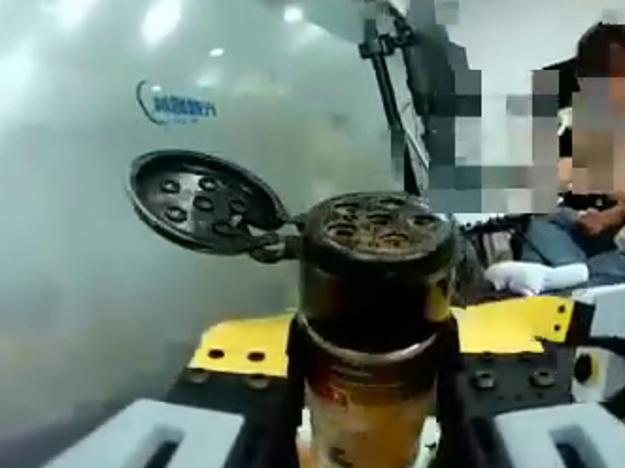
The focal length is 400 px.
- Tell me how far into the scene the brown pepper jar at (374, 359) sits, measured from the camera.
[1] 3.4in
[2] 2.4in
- 1
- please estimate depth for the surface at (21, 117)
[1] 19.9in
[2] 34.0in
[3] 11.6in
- 1
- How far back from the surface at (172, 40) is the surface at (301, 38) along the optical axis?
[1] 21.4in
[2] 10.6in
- 1
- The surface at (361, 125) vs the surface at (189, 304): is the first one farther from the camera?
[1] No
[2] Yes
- 2
